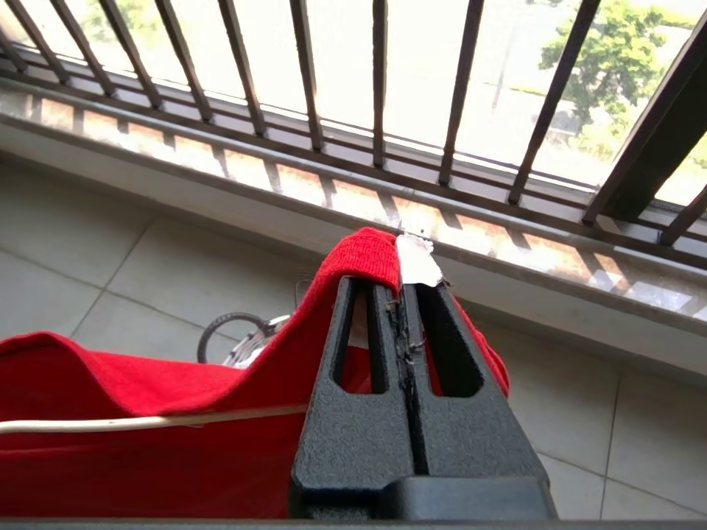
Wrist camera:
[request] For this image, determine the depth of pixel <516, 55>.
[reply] 669 millimetres
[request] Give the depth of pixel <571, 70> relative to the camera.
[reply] 627 millimetres
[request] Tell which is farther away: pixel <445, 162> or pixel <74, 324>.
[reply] pixel <74, 324>
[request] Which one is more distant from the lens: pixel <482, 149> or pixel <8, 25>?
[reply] pixel <8, 25>
